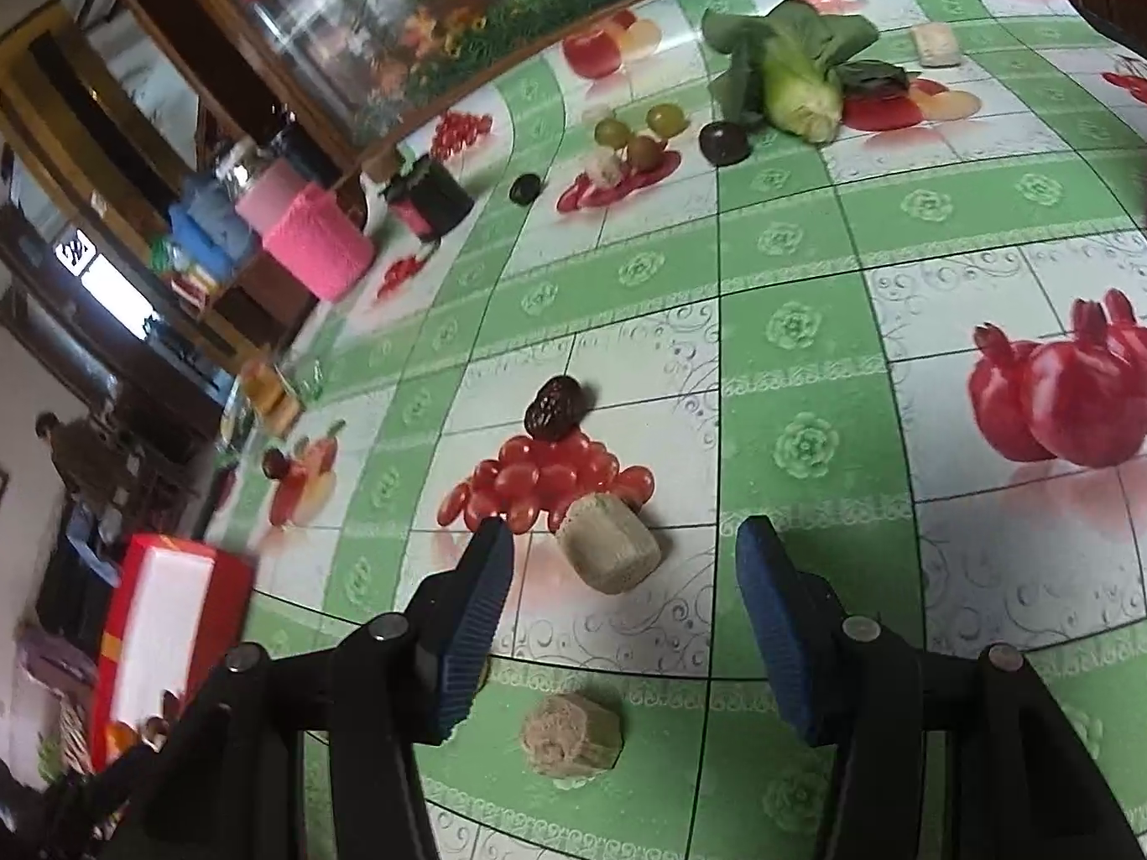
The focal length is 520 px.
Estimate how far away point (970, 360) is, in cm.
13.7
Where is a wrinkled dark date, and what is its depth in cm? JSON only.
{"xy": [555, 407], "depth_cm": 18.6}
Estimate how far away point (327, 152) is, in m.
1.157
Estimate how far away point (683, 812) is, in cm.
10.2
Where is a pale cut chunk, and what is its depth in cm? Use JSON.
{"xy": [612, 548], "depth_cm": 13.6}
